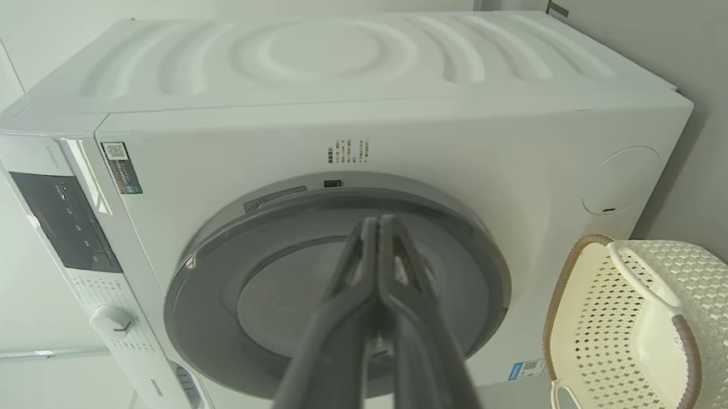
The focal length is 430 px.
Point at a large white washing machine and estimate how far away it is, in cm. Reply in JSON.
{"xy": [207, 146], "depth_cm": 39.5}
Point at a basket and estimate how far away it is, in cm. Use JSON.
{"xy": [696, 351], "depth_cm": 34.5}
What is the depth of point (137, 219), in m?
0.443
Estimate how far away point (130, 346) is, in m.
0.566
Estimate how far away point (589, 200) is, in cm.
48.8
